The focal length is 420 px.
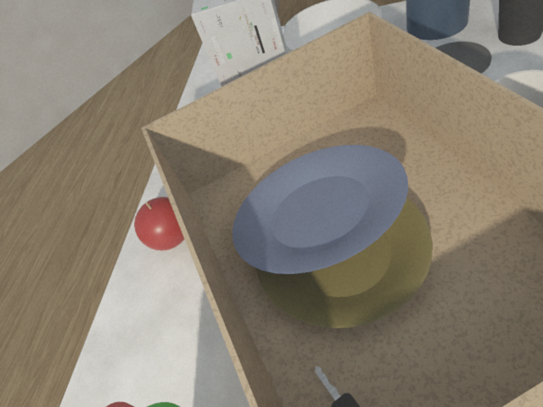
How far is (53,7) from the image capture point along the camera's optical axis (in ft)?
7.947

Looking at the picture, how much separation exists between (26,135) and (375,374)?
2745mm

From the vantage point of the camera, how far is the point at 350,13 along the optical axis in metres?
0.705

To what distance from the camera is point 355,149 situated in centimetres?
46.2

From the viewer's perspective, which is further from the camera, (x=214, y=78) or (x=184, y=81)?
(x=184, y=81)

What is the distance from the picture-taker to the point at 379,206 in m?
0.385

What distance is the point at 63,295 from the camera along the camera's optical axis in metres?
1.733

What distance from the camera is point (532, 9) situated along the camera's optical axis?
1.724 feet

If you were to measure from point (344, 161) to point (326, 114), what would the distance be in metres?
0.126

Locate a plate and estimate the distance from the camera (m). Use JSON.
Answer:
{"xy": [320, 209], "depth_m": 0.429}

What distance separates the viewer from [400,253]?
1.331ft

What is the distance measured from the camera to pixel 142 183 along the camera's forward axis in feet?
6.737

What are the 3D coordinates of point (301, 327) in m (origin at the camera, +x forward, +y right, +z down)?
(0.394, 0.028, 0.117)

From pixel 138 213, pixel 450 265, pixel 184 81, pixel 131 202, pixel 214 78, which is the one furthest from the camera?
pixel 184 81

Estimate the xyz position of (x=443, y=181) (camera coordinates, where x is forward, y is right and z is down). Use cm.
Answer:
(45.7, 18.8, -2.5)

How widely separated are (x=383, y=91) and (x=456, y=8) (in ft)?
0.580

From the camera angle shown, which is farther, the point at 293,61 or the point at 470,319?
the point at 293,61

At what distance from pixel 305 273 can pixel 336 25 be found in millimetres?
483
